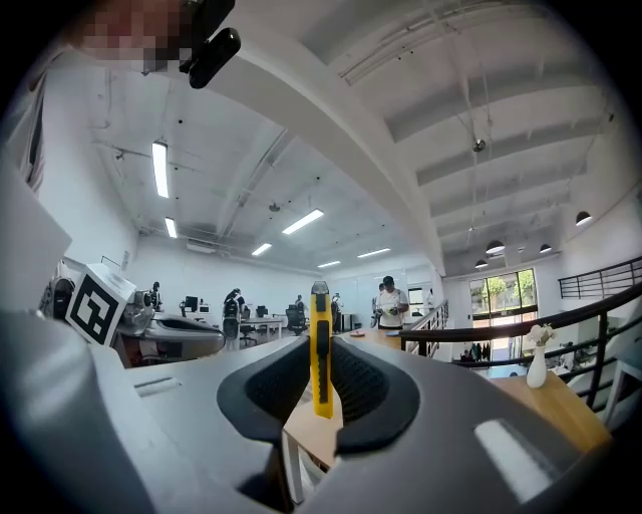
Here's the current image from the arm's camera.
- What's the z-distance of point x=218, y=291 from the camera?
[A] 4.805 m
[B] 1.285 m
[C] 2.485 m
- A
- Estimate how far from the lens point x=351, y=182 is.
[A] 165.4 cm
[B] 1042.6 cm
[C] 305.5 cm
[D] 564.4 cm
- C
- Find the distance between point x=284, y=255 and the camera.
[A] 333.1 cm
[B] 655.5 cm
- B
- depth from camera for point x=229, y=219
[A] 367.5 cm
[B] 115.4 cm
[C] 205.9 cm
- A
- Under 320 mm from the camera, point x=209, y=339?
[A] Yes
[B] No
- A
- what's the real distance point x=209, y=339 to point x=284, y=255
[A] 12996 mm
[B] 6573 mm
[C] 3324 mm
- B
